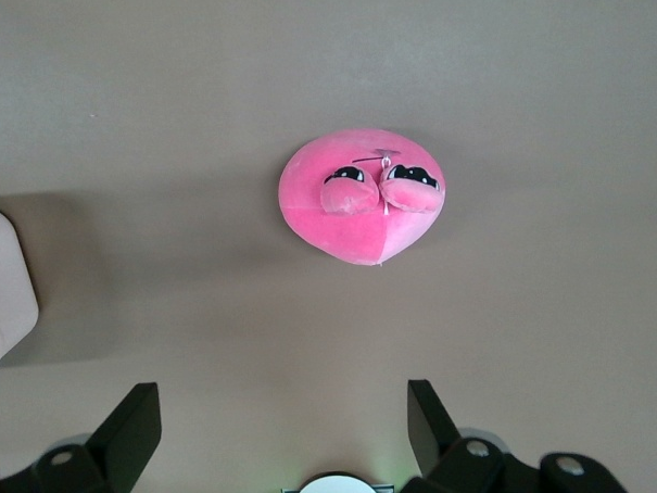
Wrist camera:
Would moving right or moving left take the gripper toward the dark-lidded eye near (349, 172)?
right
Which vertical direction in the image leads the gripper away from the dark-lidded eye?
down
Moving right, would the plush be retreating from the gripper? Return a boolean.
True
